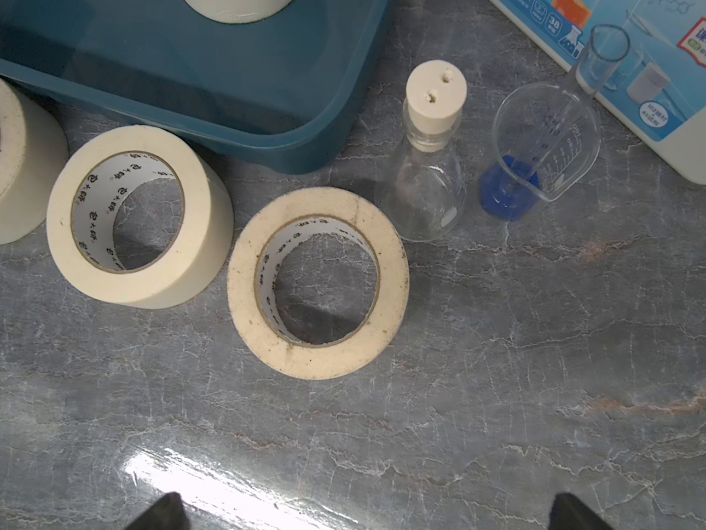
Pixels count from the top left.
The placed roll seen at (310, 212) has a width of 11.7cm.
